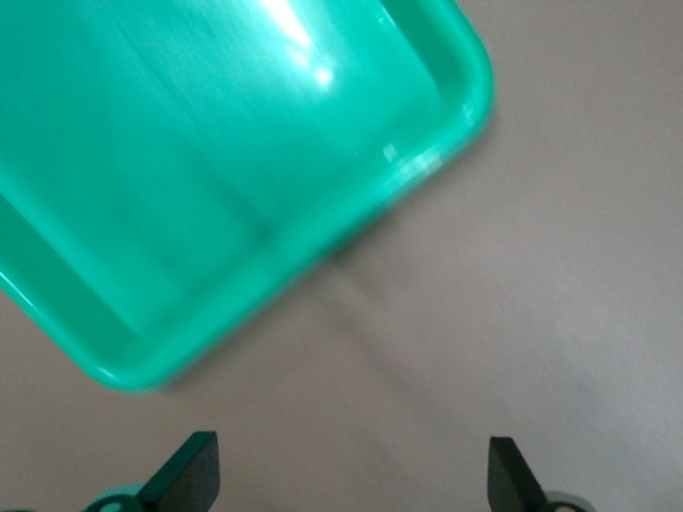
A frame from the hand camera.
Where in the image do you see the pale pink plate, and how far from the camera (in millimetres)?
Not in frame
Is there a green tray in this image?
Yes
